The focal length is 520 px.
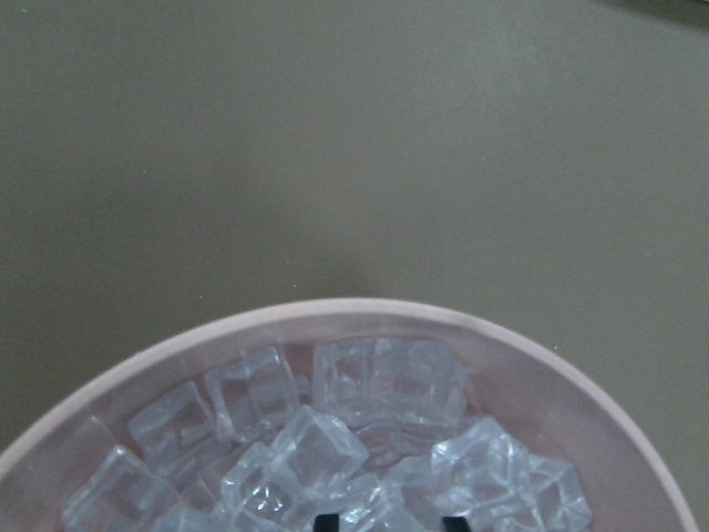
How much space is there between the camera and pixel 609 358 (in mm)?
242

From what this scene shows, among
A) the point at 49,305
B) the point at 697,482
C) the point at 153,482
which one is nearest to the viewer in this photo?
the point at 153,482

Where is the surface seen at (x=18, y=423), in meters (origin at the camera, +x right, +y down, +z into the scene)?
(-0.126, 0.058, 0.192)

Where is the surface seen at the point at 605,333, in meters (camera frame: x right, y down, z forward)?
(0.118, 0.030, 0.242)

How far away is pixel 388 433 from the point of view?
0.19m

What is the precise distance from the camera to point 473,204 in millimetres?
232

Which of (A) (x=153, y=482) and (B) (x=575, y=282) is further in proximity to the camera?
(B) (x=575, y=282)

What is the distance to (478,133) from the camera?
0.768 feet

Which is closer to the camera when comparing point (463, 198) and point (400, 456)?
point (400, 456)

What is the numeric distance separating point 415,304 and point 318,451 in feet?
0.26

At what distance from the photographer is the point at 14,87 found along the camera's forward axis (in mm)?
198

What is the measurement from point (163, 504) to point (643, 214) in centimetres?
24.0

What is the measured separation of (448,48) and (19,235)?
19.5 cm

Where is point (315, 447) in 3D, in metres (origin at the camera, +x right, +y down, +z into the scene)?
(-0.014, 0.061, 0.176)

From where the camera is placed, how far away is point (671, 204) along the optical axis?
0.25 meters

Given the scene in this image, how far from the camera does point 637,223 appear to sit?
0.25 metres

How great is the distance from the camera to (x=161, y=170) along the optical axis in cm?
20.7

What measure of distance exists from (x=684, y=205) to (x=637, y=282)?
47 mm

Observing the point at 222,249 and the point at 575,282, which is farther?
the point at 575,282

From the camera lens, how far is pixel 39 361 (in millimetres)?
195

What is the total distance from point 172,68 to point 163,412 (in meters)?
0.14

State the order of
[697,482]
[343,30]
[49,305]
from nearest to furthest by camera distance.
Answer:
1. [49,305]
2. [343,30]
3. [697,482]

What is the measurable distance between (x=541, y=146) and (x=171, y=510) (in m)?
0.21
